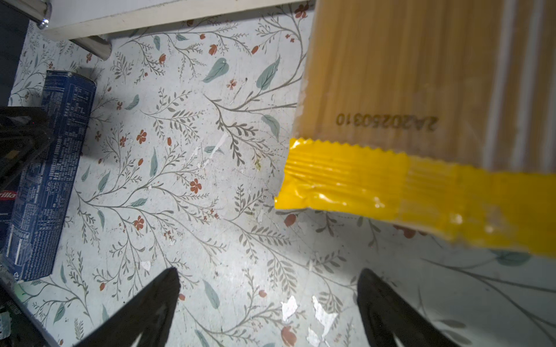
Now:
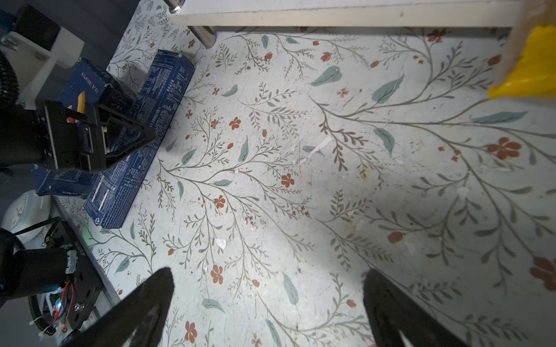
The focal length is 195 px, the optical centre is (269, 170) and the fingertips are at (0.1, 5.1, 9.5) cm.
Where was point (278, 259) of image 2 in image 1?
[197, 268]
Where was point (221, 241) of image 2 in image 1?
[146, 263]
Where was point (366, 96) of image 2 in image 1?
[251, 84]
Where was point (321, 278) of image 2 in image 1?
[235, 276]
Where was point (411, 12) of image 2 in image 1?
out of view
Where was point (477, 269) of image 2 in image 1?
[355, 233]
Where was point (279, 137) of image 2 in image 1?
[182, 142]
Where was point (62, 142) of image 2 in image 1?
out of view
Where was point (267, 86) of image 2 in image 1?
[165, 91]
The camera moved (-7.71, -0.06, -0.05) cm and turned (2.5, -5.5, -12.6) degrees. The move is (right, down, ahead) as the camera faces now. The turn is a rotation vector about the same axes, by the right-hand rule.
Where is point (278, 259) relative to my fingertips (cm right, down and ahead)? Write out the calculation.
In image 1: (197, 268)
Lens distortion: small
With the camera's turn undone = (197, 268) rotated by (-2.5, 5.5, 12.6) degrees = (196, 259)
Shift in x = 196 - 278 = -82 px
Pixels from centre = 196 - 269 = -73 px
Depth = (focal length · move right - pixels from centre · move ahead) / shift = (195 · (-7.71) - (-73) · (-0.05)) / (-82) = (-1503.45 - 3.65) / (-82) = -1507.1 / (-82) = 18.4 cm
Right of the camera ≈ 0.8 cm
Down from the camera ≈ 7.8 cm
Offset = (right, down, depth) - fingertips = (0.8, 7.8, 18.4) - (0.1, 5.1, 9.5) = (0.7, 2.7, 8.9) cm
If I closed now, would that point be between the fingertips? no
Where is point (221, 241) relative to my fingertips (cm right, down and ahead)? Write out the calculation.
In image 1: (146, 263)
Lens distortion: small
With the camera's turn undone = (146, 263) rotated by (-2.5, 5.5, 12.6) degrees = (152, 242)
Shift in x = 152 - 221 = -69 px
Pixels from centre = 152 - 269 = -117 px
Depth = (focal length · move right - pixels from centre · move ahead) / shift = (195 · (-7.71) - (-117) · (-0.05)) / (-69) = (-1503.45 - 5.85) / (-69) = -1509.3 / (-69) = 21.9 cm
Right of the camera ≈ -5.3 cm
Down from the camera ≈ 7.5 cm
Offset = (right, down, depth) - fingertips = (-5.3, 7.5, 21.9) - (0.1, 5.1, 9.5) = (-5.4, 2.4, 12.4) cm
If I closed now, would that point be between the fingertips? no
